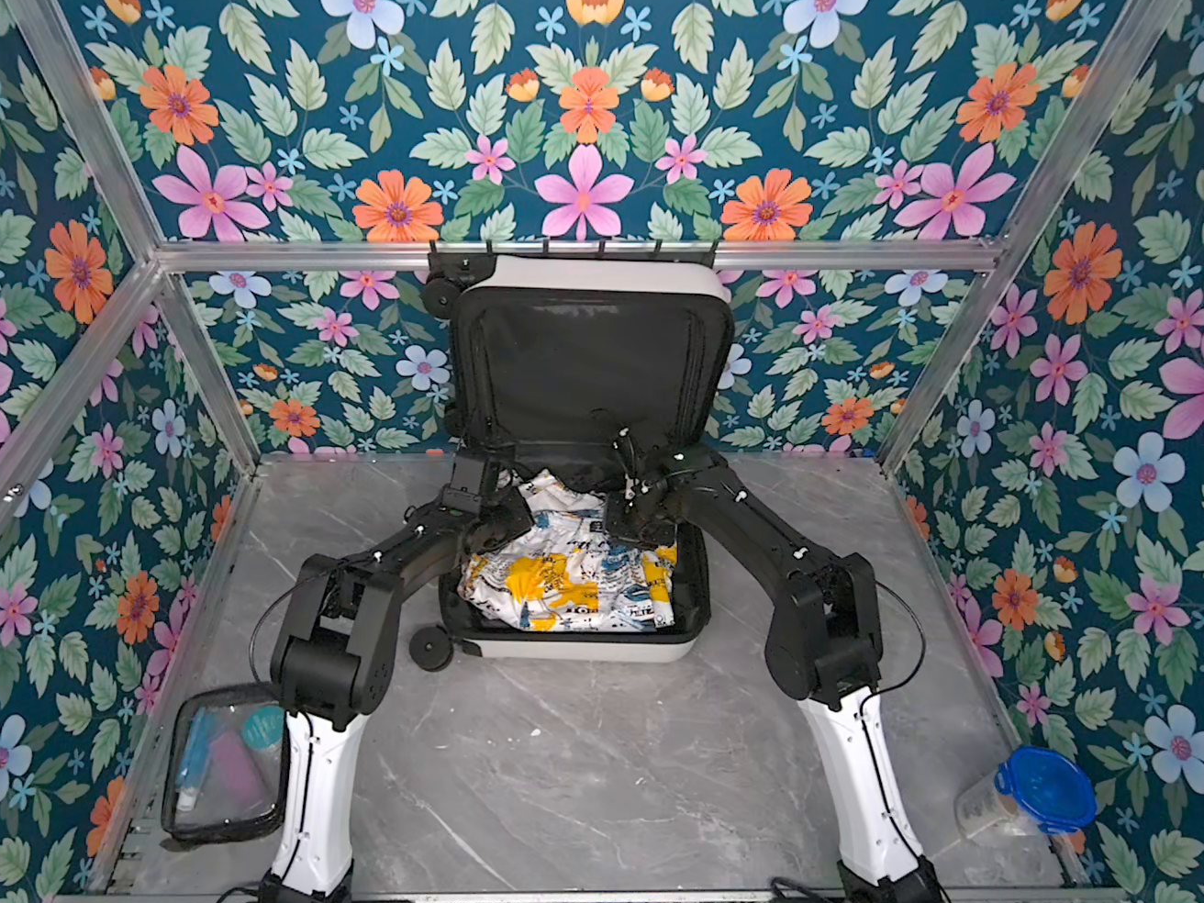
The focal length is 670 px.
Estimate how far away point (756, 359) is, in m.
1.10
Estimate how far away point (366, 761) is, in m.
0.89
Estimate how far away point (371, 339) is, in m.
1.07
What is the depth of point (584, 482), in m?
1.09
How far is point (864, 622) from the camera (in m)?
0.63
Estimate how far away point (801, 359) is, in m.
1.10
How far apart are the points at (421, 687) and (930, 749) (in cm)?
69.0
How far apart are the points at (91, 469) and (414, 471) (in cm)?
51.2
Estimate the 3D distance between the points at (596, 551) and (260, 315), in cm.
62.7
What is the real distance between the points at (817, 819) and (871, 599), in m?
0.37
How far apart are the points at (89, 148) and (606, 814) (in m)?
1.04
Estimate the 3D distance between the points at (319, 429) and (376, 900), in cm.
77.2
